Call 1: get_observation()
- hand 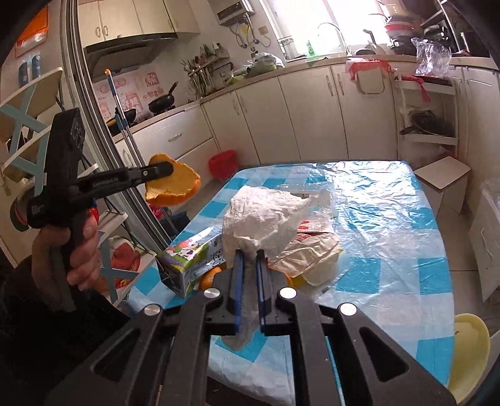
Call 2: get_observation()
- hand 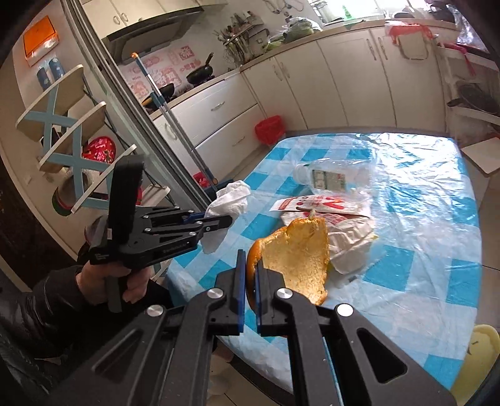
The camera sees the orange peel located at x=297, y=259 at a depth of 0.14 m.
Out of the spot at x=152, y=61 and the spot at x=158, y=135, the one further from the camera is the spot at x=152, y=61.
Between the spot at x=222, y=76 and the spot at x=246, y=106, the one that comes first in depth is the spot at x=222, y=76.
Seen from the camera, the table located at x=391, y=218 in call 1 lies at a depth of 0.25 m.
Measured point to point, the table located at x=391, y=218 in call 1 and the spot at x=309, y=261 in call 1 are 0.17 m apart.
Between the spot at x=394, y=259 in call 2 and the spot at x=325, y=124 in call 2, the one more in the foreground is the spot at x=394, y=259 in call 2.
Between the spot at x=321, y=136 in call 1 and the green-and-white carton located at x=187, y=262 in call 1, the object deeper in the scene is the spot at x=321, y=136 in call 1.
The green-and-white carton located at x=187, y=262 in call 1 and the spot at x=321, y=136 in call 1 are 1.29 m apart.
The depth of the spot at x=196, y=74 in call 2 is 1.33 m.
